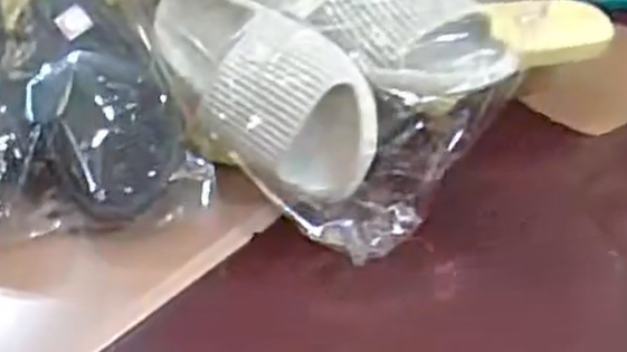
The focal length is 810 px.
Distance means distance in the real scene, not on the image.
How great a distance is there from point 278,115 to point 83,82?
16.0 centimetres

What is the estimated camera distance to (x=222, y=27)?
0.640 m

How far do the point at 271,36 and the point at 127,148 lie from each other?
0.133 meters

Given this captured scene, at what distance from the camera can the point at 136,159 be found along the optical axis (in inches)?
23.09

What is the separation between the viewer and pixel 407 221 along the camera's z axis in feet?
1.962

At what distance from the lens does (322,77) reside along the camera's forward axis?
567 mm

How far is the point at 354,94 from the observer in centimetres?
56.7

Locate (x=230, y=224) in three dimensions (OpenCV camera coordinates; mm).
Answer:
(-64, 37, 621)

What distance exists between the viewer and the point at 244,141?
1.897ft

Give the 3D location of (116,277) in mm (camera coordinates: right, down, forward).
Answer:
(-152, 79, 616)

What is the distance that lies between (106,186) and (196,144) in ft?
0.237

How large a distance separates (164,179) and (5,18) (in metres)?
0.224

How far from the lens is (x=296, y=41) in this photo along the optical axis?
0.588 m

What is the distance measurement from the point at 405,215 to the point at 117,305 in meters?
0.230

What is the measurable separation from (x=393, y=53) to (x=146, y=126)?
7.41 inches

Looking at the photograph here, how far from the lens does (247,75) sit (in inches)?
22.66

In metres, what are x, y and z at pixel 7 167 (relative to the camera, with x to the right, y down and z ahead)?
(-0.225, -0.007, 0.580)

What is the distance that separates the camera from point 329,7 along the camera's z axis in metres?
0.607
